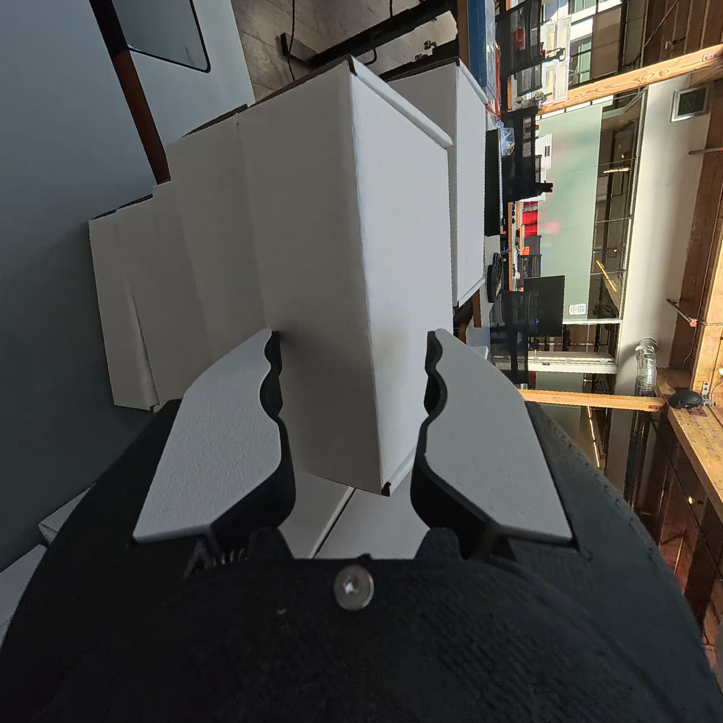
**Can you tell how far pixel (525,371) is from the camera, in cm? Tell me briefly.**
The distance from the camera to pixel (525,371) is 231.4 cm.

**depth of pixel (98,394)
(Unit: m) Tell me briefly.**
Seen from the camera, pixel (98,394) lies at a depth of 0.276 m.

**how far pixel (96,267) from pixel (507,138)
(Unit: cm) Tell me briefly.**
Between pixel (96,267) and pixel (507,138), the distance is 194.0 cm.

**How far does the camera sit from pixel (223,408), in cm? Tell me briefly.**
Pixel (223,408) is at a depth of 8.7 cm.

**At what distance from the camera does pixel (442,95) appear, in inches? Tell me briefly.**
The camera is separated from pixel (442,95) by 8.2 in.

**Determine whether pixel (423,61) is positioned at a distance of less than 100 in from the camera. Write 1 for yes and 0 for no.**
1

